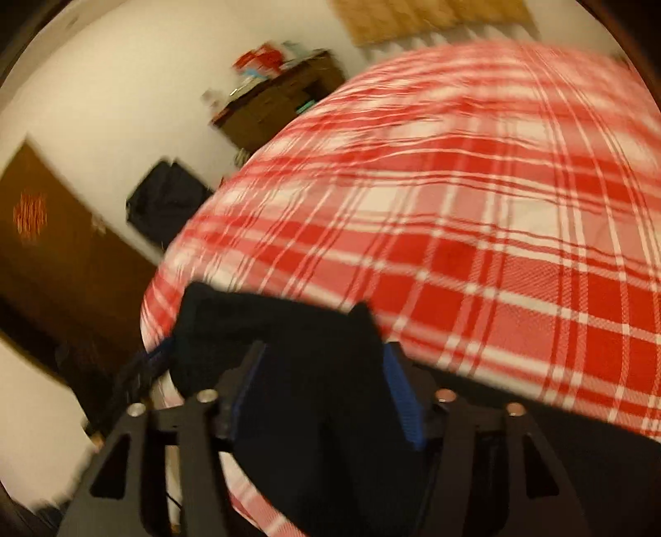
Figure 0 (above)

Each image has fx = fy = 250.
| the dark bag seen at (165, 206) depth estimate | 1518 mm. |
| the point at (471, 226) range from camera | 173 mm. |
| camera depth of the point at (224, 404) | 73 mm. |
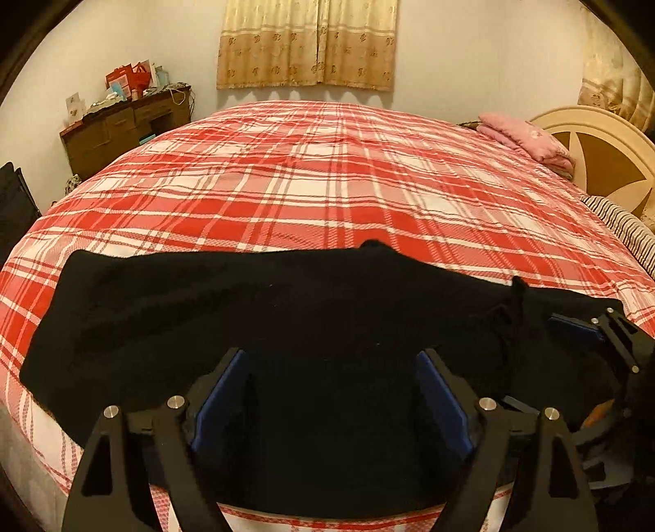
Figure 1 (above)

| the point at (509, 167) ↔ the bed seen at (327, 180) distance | 634 mm. |
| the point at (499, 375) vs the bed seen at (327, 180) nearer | The point at (499, 375). |
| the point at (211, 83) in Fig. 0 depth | 1545 mm. |
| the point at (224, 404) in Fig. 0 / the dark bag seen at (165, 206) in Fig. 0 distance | 1906 mm. |
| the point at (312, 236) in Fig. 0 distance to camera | 275 mm. |
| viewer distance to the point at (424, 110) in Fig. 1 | 1736 mm. |
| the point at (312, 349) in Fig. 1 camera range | 122 mm. |
